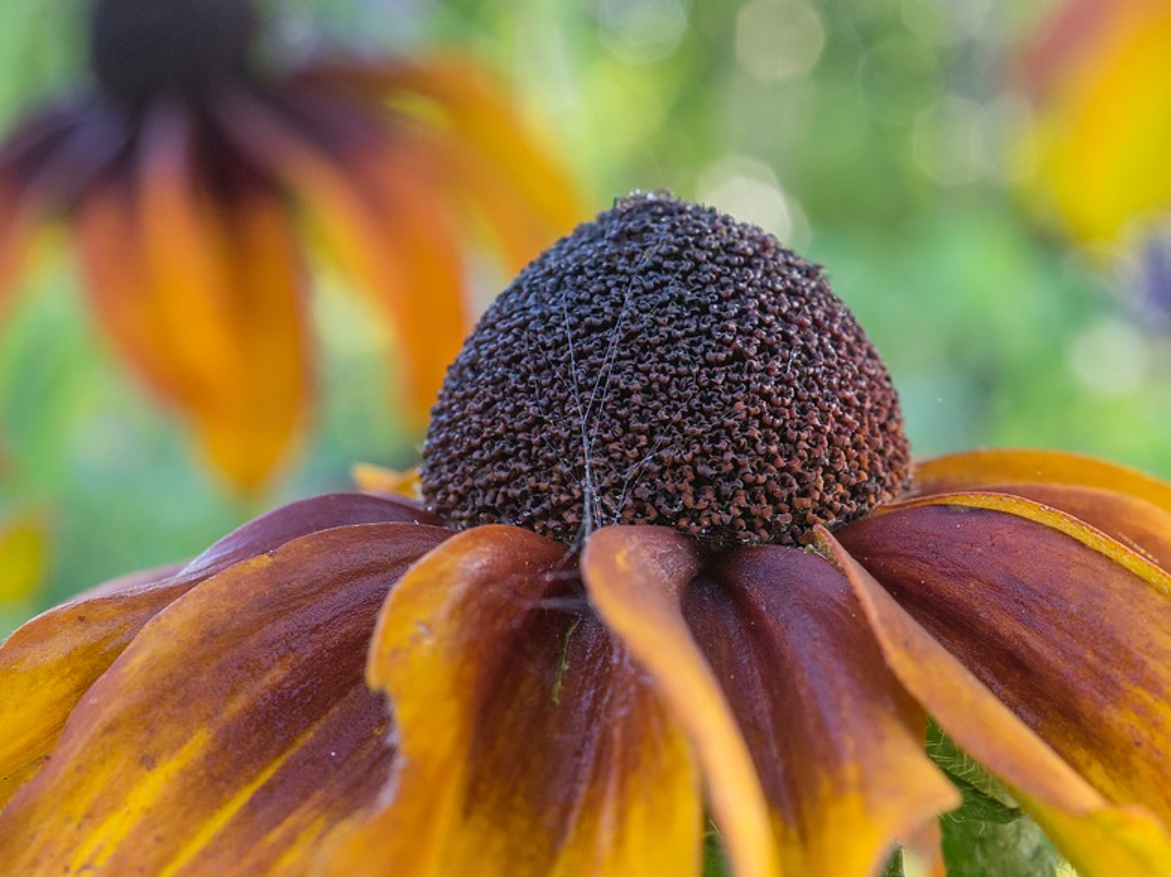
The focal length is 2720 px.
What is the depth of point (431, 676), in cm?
9.8
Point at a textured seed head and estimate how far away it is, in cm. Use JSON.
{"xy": [664, 390], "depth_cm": 11.7}
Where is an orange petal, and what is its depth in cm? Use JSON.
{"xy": [1150, 714], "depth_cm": 10.4}
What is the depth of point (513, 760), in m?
0.101
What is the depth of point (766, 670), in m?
0.104
